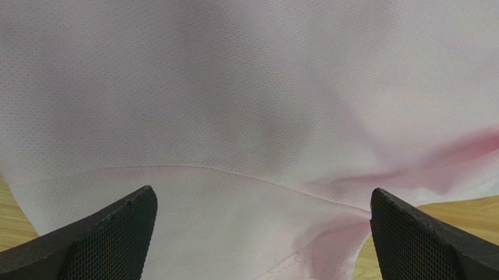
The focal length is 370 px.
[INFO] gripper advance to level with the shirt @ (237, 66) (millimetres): 54
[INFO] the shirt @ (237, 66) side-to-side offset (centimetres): 1.2 to the left
